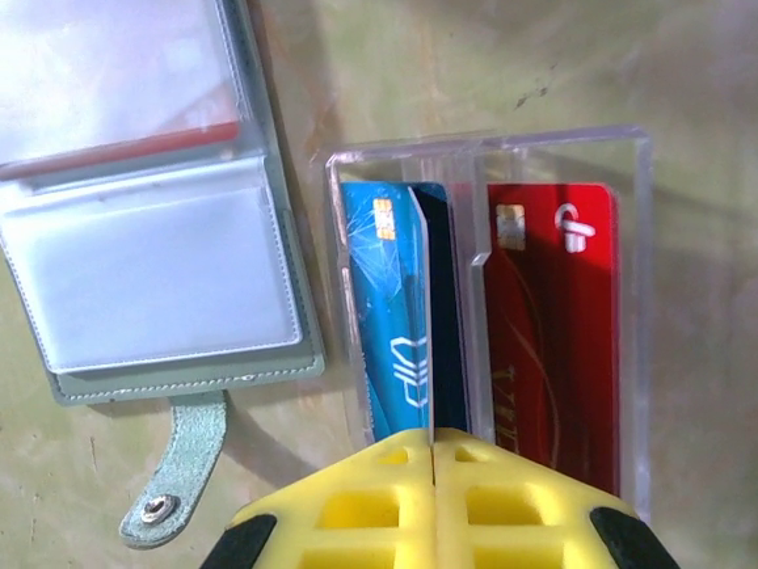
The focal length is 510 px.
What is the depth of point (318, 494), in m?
0.068
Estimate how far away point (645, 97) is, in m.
0.153
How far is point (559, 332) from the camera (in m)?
0.119
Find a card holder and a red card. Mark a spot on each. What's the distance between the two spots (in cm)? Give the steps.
Card holder: pixel (295, 281), depth ~ 17.0 cm
Red card: pixel (551, 320), depth ~ 12.0 cm
Gap in the image plane ~ 7.3 cm
Depth gap = 17.0 - 12.0 = 5.0 cm
Total distance = sqrt(gap in the image plane**2 + depth gap**2) = sqrt(7.3**2 + 5.0**2) = 8.8 cm
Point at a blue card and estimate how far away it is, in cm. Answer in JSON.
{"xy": [380, 306], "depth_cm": 14.6}
